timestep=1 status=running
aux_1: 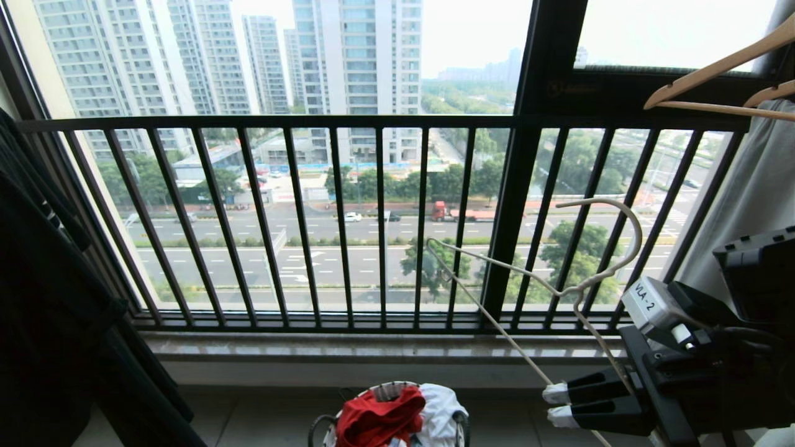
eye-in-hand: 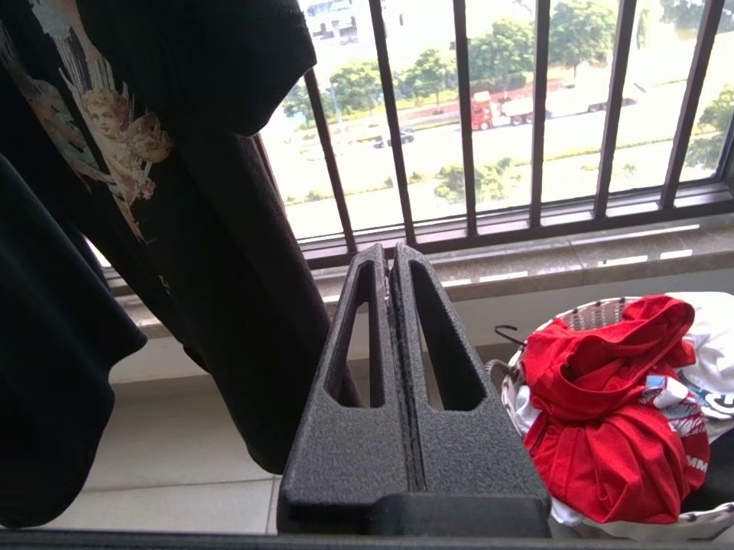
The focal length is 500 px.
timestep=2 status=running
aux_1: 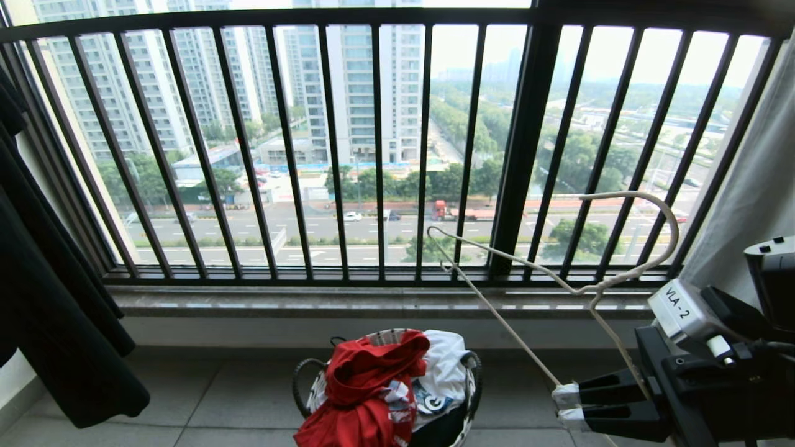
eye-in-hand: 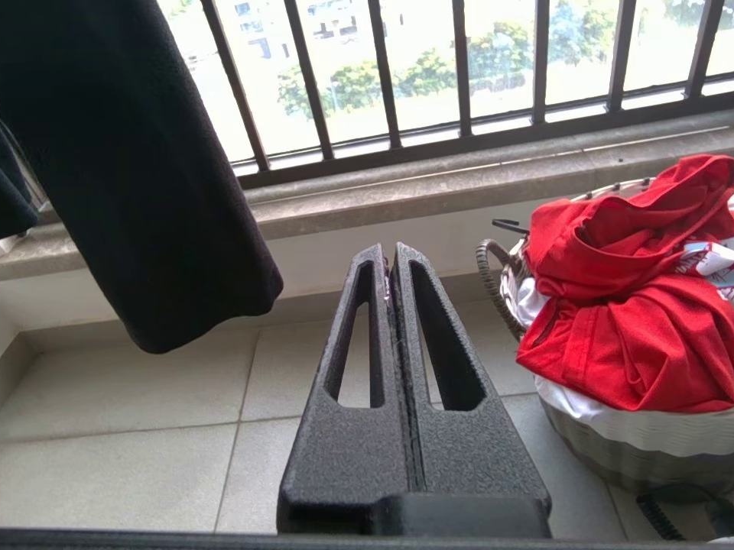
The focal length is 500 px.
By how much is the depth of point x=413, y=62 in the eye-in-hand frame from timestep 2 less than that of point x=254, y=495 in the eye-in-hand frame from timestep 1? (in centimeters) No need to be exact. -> 19
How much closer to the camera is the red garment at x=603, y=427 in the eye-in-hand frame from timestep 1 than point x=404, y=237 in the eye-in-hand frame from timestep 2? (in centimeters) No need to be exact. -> 31
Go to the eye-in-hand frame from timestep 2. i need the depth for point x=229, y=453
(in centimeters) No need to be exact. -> 89
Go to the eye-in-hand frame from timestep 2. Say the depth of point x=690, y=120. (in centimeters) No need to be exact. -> 89
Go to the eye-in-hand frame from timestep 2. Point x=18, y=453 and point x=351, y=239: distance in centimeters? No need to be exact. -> 82
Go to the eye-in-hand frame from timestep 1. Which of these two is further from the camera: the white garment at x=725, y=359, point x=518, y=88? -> point x=518, y=88
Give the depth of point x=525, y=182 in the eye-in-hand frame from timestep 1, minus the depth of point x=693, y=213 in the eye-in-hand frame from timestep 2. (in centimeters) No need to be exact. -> 45
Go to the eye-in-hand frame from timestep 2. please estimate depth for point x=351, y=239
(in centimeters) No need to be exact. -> 96
